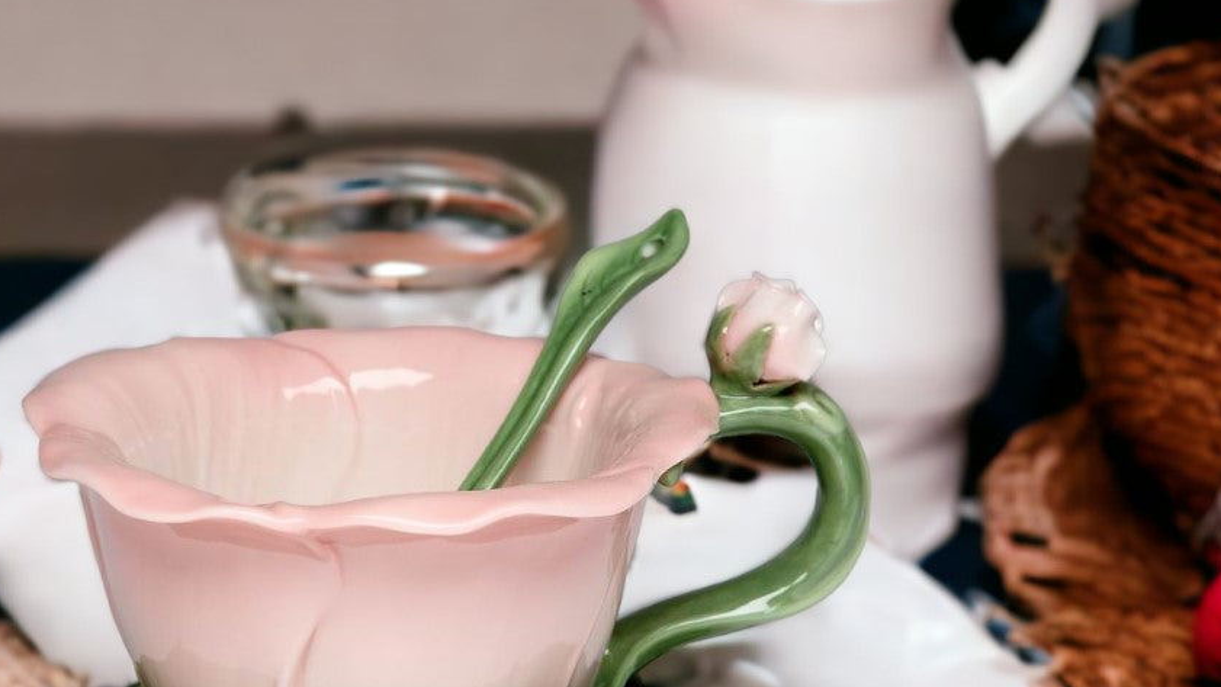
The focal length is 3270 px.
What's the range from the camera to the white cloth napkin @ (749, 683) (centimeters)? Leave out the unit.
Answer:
65.7
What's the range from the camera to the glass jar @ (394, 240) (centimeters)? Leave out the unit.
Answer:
75.7
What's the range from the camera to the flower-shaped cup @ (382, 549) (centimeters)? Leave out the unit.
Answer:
54.9
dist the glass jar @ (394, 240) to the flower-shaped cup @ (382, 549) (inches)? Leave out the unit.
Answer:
8.7
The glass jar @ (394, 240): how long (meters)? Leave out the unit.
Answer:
0.079
